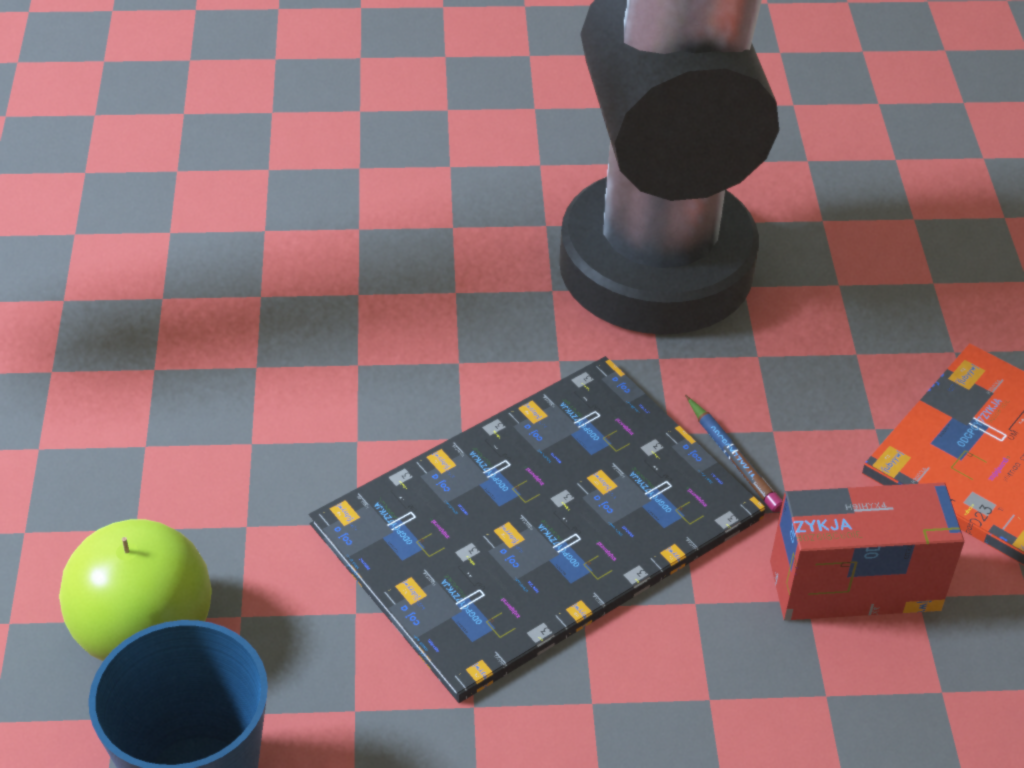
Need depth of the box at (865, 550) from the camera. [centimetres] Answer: 90.0 cm
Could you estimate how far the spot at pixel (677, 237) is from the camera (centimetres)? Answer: 105.4 cm
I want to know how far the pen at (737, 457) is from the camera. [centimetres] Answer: 100.6 cm
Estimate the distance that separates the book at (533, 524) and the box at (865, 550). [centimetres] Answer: 18.0 cm
